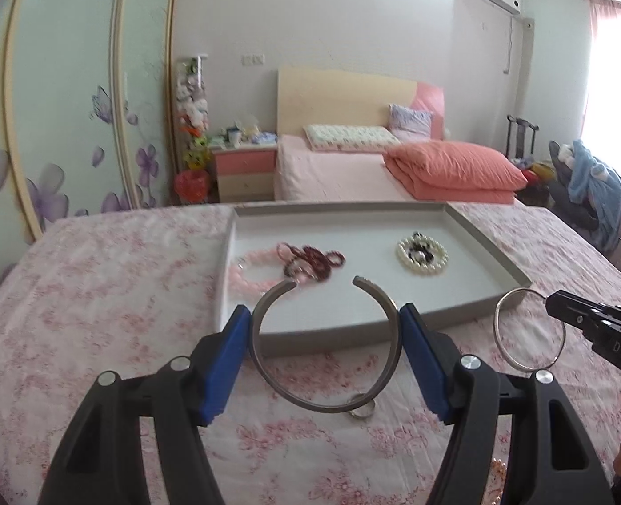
far object the point at (x=370, y=137) vs the point at (x=177, y=264) = point at (x=370, y=137)
the point at (x=417, y=140) distance from viewpoint (inches) = 76.1
the point at (x=183, y=226) depth (inches) = 14.7
